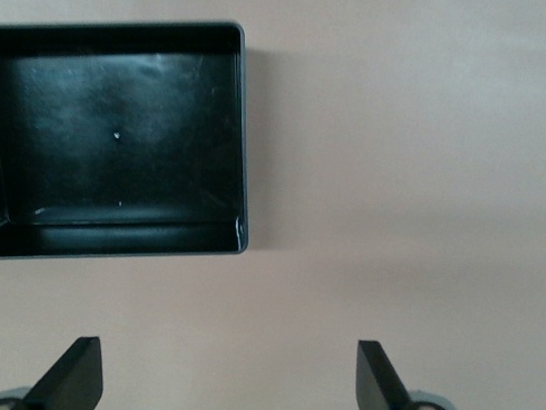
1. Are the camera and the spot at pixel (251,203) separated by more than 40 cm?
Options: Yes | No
Yes
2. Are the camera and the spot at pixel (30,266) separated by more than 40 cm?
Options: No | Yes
Yes
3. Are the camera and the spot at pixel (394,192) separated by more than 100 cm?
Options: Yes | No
No
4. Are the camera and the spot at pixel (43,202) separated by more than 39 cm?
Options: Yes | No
Yes
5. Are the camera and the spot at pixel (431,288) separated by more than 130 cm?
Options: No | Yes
No
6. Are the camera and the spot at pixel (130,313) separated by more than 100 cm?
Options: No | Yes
No
